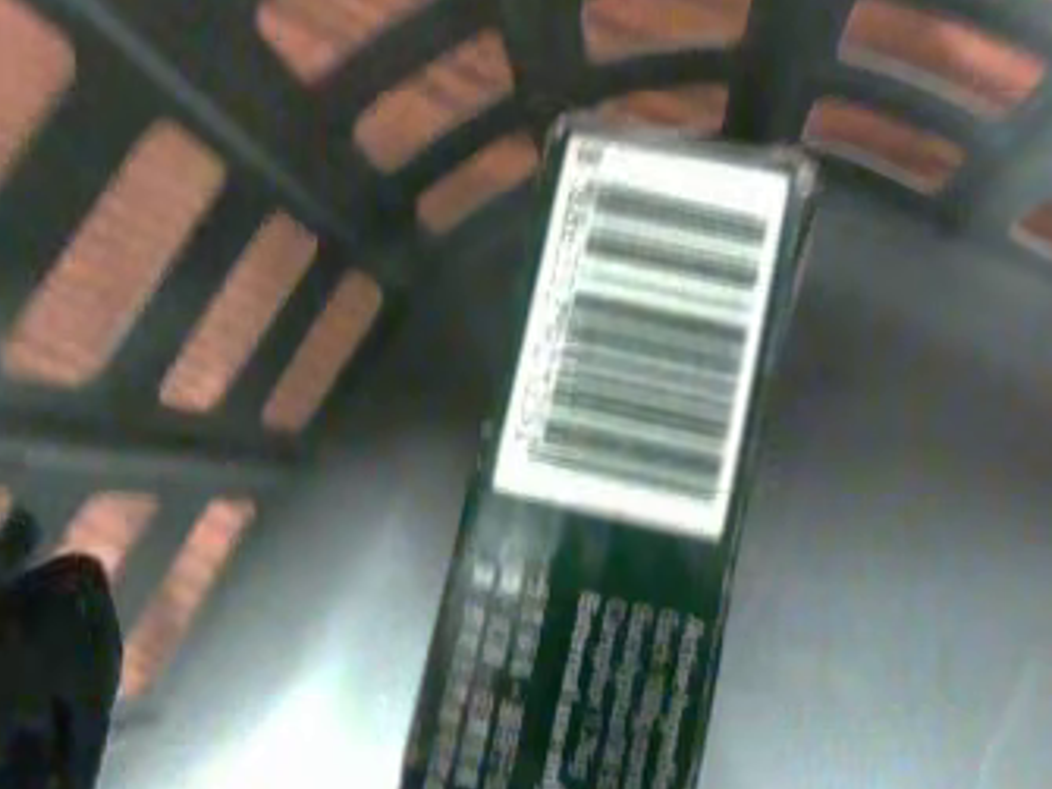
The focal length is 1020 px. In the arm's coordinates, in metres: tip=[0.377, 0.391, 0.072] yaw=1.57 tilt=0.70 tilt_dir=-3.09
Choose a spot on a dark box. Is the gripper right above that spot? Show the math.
Dark box: pixel (626, 444)
Going straight down, the gripper lands at: (575, 616)
Gap right in the picture ~ 0.004 m
Gap up in the picture ~ 0.015 m
Picture right, in the arm's axes = (cos(yaw), sin(yaw)) = (cos(1.57), sin(1.57)) = (0.001, 1.000)
Picture up, in the arm's axes = (-sin(yaw), cos(yaw)) = (-1.000, 0.001)
Move = gap right * picture right + gap up * picture up = 0.004 * (0.001, 1.000) + 0.015 * (-1.000, 0.001) = (-0.015, 0.004) m
Goal = tip + move = (0.377, 0.391) + (-0.015, 0.004) = (0.362, 0.395) m
Length of the move = sqrt((-0.015)**2 + 0.004**2) = 0.016 m
Lined up (within 0.02 m)? 0.016 < 0.02, so yes
